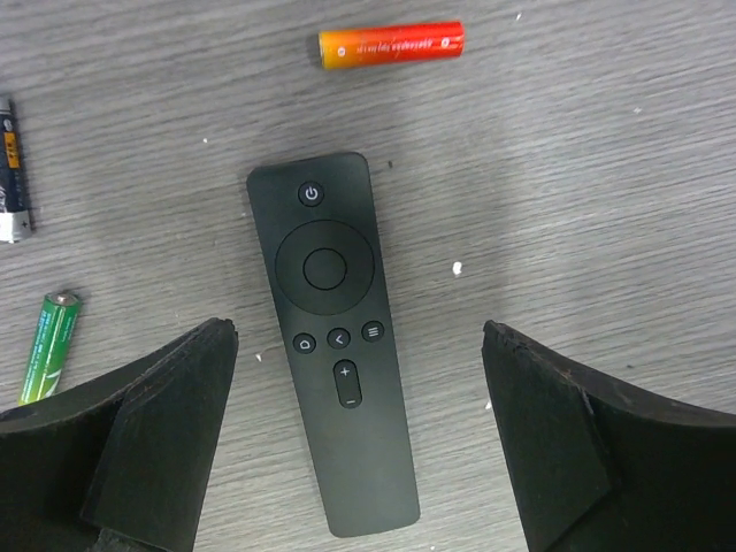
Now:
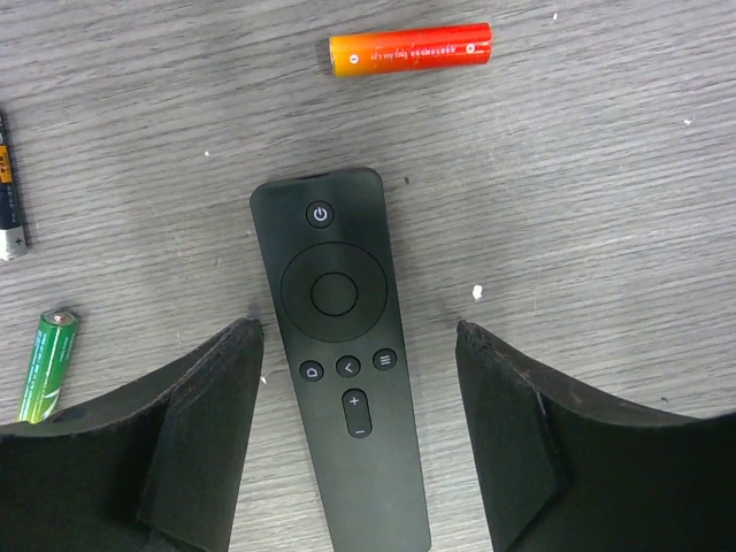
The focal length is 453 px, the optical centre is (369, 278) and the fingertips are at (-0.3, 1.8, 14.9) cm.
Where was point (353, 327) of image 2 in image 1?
[343, 300]
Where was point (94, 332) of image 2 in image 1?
[95, 314]
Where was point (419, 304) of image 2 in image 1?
[404, 280]
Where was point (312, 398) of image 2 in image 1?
[305, 370]
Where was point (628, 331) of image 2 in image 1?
[594, 303]
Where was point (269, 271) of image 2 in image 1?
[264, 250]
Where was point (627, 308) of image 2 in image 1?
[592, 282]
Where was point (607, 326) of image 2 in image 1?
[575, 298]
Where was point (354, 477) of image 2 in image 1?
[346, 448]
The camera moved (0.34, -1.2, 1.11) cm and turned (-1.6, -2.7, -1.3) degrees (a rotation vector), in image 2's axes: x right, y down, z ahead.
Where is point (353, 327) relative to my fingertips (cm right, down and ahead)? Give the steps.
Same point in image 1: (343, 300)
Lens distortion: small
Without the rotation = (343, 300) rotated by (1.6, 2.7, 1.3) degrees = (364, 287)
Shift in y = 287 − 327 = -40 px
Pixels from centre = 287 − 278 = 9 px
Depth = (focal length × move down − pixels from centre × move ahead) / shift = (453 × (-1.2) − 9 × 1.11) / (-40) = (-543.6 − 9.99) / (-40) = -553.59 / (-40) = 13.8 cm
Right of the camera = (x − centre x) × depth / focal length = (353 − 369) × 13.8 / 453 = -0.5 cm
Down from the camera = (y − centre y) × depth / focal length = (327 − 278) × 13.8 / 453 = 1.5 cm
Offset = (right, down, depth) − fingertips = (-0.5, 1.5, 13.8) − (-0.3, 1.8, 14.9) = (-0.2, -0.3, -1.1) cm
Would the fingertips close on that exact spot? maybe
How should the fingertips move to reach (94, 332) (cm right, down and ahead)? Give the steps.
Same point in image 1: (95, 314)
Lens distortion: small
Without the rotation = (95, 314) rotated by (1.6, 2.7, 1.3) degrees = (123, 295)
Shift in y = 295 − 332 = -37 px
Pixels from centre = 295 − 278 = 17 px
Depth = (focal length × move down − pixels from centre × move ahead) / shift = (453 × (-1.2) − 17 × 1.11) / (-37) = (-543.6 − 18.87) / (-37) = -562.47 / (-37) = 15.2 cm
Right of the camera = (x − centre x) × depth / focal length = (94 − 369) × 15.2 / 453 = -9.2 cm
Down from the camera = (y − centre y) × depth / focal length = (332 − 278) × 15.2 / 453 = 1.8 cm
Offset = (right, down, depth) − fingertips = (-9.2, 1.8, 15.2) − (-0.3, 1.8, 14.9) = (-8.9, 0.0, 0.3) cm
Would the fingertips close on that exact spot? no
